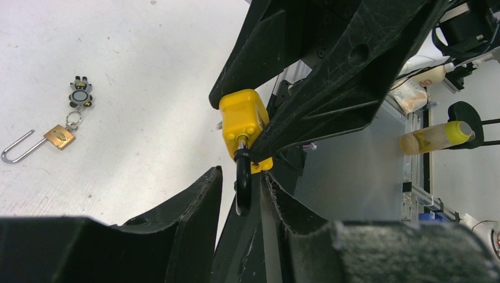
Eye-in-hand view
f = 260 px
whats the distance to the black shackle at (242,191) from the gripper fingers
Measure in centimeters. Round it.
=> ~2 cm.
